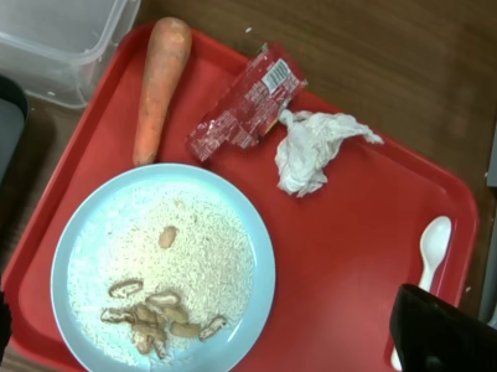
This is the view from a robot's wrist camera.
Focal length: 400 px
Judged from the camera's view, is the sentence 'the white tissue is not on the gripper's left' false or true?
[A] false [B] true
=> B
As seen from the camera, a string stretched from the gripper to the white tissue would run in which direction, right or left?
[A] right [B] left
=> A
